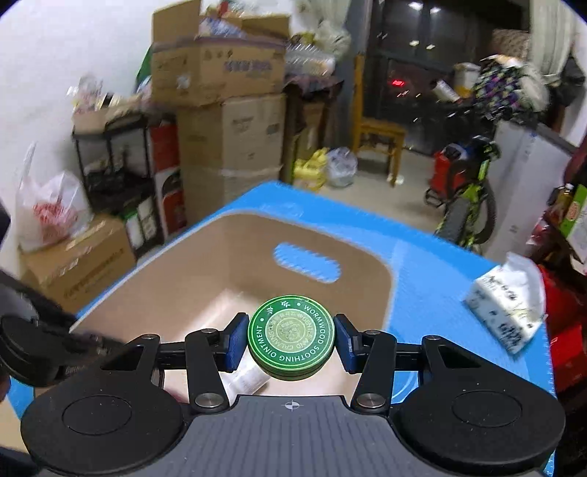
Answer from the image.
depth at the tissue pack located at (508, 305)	12 inches
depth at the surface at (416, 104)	96 inches
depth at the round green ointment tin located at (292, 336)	5 inches
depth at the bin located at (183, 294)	11 inches
